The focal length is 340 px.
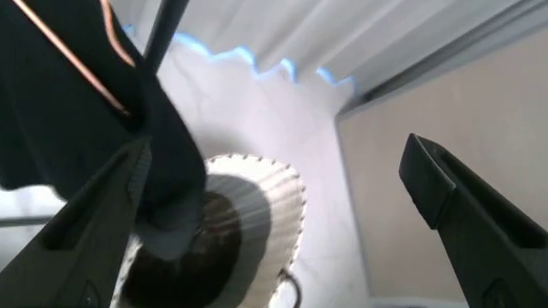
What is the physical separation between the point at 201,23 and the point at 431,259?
3.951 feet

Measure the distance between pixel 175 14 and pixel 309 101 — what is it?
1275 millimetres

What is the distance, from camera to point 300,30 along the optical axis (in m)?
1.268

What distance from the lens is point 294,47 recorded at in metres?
1.391

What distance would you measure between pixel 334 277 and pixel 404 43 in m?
0.964

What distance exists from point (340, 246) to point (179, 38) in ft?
3.447

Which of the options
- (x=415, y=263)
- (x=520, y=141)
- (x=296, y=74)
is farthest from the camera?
(x=296, y=74)

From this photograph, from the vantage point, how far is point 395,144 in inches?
53.72

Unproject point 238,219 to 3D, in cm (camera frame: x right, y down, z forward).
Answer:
(-11.4, 20.8, 107.6)

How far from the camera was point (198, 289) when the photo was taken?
1041 millimetres

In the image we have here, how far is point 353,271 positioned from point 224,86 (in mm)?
916

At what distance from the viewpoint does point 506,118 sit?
1.071m

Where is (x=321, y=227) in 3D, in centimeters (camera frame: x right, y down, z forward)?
(18.9, 29.9, 138.6)

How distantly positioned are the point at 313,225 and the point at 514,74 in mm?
836

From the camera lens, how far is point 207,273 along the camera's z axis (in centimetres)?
107.2

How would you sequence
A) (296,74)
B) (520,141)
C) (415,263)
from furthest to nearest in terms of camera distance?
(296,74) > (415,263) > (520,141)

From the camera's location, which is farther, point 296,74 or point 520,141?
point 296,74

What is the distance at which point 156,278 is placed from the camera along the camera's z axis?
3.288 feet

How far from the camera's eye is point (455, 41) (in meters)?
1.320

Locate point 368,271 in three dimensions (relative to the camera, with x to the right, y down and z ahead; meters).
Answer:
(0.388, 0.488, 1.425)

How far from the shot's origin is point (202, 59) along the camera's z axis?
51.84 inches

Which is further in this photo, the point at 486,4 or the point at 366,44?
the point at 366,44
